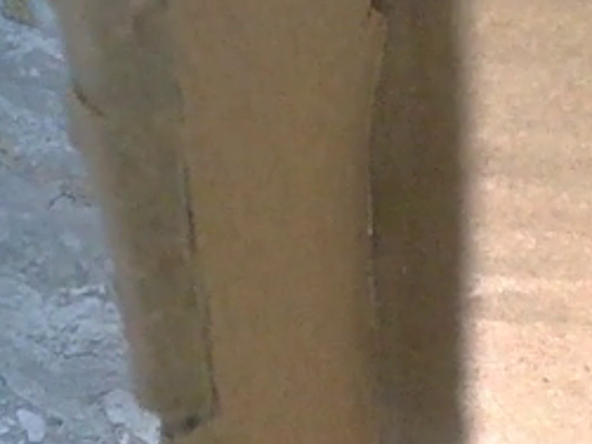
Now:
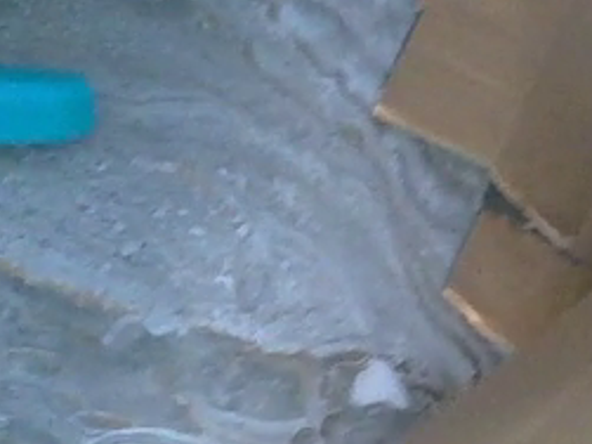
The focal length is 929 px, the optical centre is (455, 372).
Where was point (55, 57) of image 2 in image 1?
out of view
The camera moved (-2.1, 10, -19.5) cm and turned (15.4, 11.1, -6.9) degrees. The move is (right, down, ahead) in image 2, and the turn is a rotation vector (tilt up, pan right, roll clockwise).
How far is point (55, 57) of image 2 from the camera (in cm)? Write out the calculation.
In image 1: out of view, so can't triangulate
Estimated depth: about 29.2 cm
